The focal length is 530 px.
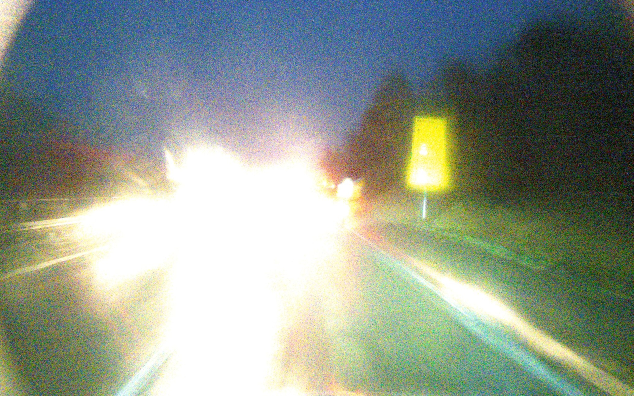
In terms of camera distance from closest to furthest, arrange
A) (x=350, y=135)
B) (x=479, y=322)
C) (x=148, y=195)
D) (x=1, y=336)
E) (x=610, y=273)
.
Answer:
(x=1, y=336)
(x=479, y=322)
(x=610, y=273)
(x=350, y=135)
(x=148, y=195)

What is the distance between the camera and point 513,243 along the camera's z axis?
17.3 m

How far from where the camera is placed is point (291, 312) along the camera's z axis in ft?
23.3

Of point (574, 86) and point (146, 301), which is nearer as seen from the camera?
point (146, 301)

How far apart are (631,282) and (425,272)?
12.9 ft

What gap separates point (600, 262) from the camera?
1293 cm

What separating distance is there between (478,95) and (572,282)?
20.3m

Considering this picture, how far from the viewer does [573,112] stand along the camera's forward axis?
19348 mm

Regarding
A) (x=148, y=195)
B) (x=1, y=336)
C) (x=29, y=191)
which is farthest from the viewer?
(x=148, y=195)

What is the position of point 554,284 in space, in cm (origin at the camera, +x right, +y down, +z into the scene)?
(390, 143, 894)

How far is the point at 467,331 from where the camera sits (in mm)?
6612

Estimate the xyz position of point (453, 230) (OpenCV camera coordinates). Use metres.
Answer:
(5.65, 1.46, 22.95)

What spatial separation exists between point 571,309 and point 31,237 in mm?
9735

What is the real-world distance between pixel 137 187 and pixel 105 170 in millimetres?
34338

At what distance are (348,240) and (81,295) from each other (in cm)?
978

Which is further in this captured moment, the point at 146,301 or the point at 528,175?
the point at 528,175

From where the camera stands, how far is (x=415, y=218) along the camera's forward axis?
28.7m

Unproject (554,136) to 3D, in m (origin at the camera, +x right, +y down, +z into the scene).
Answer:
(9.22, -2.22, 21.12)

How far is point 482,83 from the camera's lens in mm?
27762

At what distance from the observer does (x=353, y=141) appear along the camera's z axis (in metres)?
63.6

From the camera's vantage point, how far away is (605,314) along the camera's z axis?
21.5 feet

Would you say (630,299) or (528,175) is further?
(528,175)

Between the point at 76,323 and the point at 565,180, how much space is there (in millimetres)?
17854
